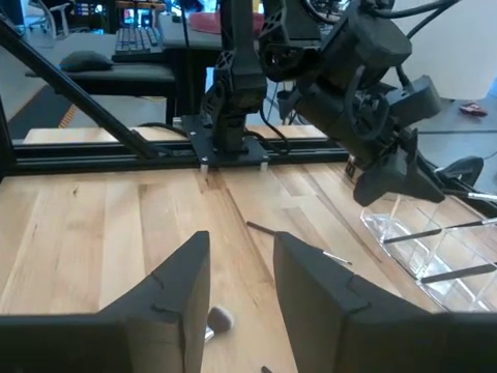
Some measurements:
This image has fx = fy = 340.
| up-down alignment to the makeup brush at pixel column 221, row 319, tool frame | down by 7 inches |
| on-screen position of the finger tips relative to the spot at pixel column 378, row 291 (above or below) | above |
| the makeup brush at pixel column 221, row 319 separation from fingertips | 9 inches |
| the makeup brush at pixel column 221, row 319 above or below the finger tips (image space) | below |
